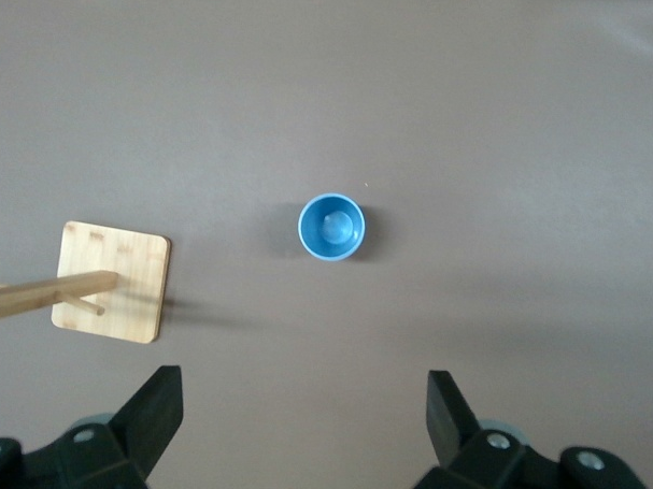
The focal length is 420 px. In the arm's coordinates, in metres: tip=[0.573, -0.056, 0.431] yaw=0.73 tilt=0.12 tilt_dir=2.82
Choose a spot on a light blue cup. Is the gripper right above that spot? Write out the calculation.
Light blue cup: at (331, 226)
Spot straight below the gripper: (343, 284)
Offset right in the picture ≈ -0.015 m
Offset up in the picture ≈ 0.083 m
Picture right, in the arm's axes = (cos(yaw), sin(yaw)) = (cos(0.73), sin(0.73)) = (0.745, 0.667)
Picture up, in the arm's axes = (-sin(yaw), cos(yaw)) = (-0.667, 0.745)
Move = offset right · picture right + offset up · picture up = -0.015 · (0.745, 0.667) + 0.083 · (-0.667, 0.745) = (-0.067, 0.052) m
Target = tip + move = (0.573, -0.056) + (-0.067, 0.052) = (0.506, -0.004) m
Length of the move = √((-0.067)² + 0.052²) = 0.085 m
Lined up (within 0.02 m)? 0.085 ≥ 0.02, so no
